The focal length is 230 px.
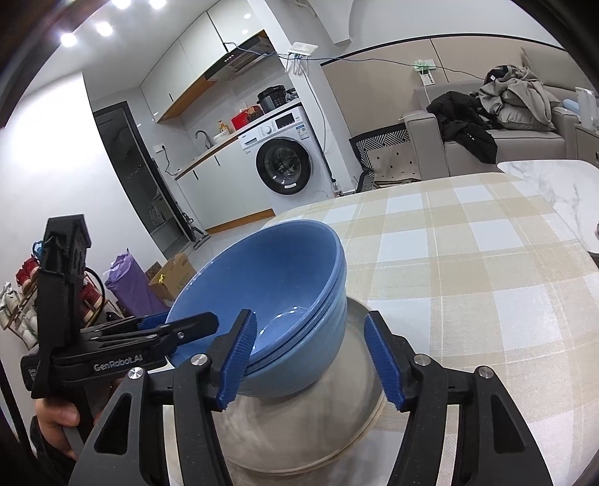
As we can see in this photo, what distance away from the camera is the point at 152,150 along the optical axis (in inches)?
90.93

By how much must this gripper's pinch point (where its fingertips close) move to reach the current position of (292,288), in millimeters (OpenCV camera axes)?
(-19, -3, 118)

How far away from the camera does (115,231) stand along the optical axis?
53.30 inches

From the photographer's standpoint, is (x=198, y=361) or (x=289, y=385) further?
(x=289, y=385)

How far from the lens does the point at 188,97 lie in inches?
81.73

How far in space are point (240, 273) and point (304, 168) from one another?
5.643 ft

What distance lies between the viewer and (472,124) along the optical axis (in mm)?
997

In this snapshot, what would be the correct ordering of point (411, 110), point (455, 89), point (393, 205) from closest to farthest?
point (393, 205), point (455, 89), point (411, 110)

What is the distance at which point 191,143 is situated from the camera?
108.76 inches

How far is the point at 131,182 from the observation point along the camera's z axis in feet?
8.241

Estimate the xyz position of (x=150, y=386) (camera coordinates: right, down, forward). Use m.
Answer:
(-0.059, 0.048, 0.060)

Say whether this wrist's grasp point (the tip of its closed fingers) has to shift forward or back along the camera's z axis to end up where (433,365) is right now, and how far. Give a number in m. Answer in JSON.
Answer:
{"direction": "back", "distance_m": 0.059}

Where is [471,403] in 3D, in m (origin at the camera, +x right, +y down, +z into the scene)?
(0.057, 0.051, 0.053)

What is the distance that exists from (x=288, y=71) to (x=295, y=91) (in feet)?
0.618

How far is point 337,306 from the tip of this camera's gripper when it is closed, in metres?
0.025

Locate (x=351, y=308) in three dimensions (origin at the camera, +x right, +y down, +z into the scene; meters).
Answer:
(0.044, 0.053, 0.235)

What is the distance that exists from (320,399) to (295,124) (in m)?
1.870

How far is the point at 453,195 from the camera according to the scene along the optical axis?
401mm

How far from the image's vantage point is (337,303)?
143 millimetres

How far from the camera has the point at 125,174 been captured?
2427 mm

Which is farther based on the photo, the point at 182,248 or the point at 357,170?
the point at 182,248

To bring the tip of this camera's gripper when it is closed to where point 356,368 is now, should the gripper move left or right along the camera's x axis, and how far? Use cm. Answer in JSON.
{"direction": "right", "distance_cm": 4.3}

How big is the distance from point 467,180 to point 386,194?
0.212 m

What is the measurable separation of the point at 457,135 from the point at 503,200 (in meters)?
1.152

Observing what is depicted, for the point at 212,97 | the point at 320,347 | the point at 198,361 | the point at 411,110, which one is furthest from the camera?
the point at 212,97

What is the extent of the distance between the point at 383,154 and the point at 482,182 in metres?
1.905

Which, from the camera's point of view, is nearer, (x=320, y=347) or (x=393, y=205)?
(x=320, y=347)
